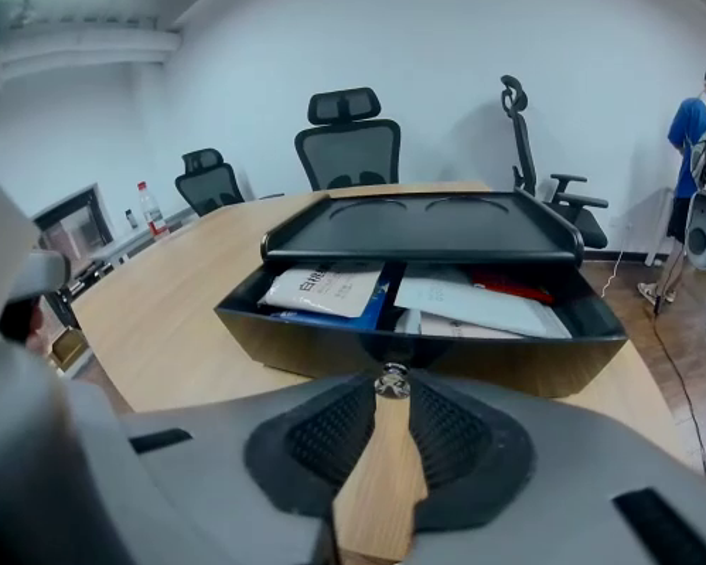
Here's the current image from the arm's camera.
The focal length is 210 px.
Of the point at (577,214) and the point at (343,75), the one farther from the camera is the point at (343,75).
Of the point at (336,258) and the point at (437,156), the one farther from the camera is the point at (437,156).
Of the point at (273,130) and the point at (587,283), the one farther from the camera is the point at (273,130).
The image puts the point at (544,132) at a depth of 32 in.
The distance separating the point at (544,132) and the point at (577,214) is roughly 28 in.
